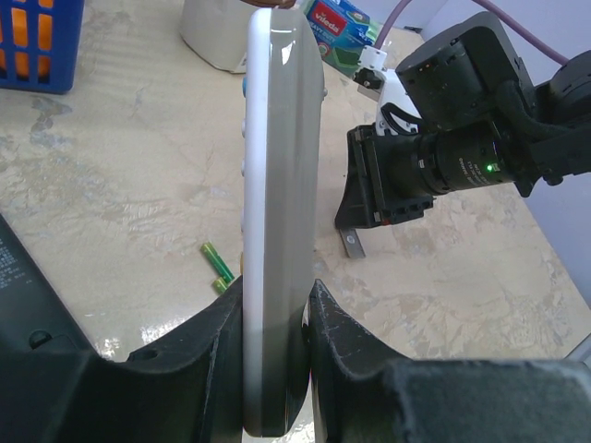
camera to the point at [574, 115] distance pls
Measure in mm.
~221 millimetres
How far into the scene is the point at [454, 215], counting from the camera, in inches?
~22.4 inches
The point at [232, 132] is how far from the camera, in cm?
~42.5 centimetres
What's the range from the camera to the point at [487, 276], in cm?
~53.8 centimetres
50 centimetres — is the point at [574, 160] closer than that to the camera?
Yes
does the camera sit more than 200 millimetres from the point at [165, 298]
Yes
